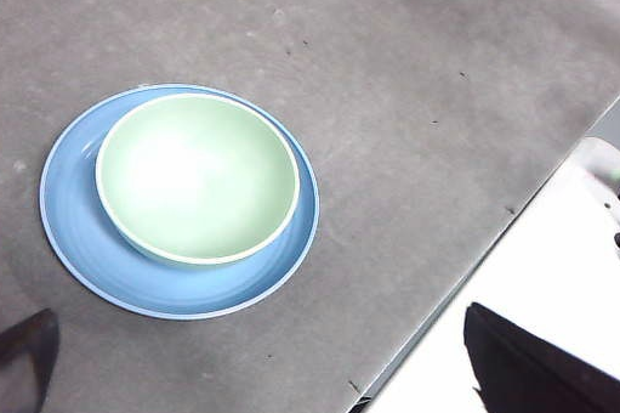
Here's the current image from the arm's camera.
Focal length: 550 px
The way the blue plate at (146, 286) must go, vertically in the frame, to land at the green bowl at (199, 185) is up.
The direction the green bowl at (199, 185) must move sideways to be horizontally centred in the image is right.
To sit at the horizontal centre of the frame, the blue plate at (146, 286) should move right.
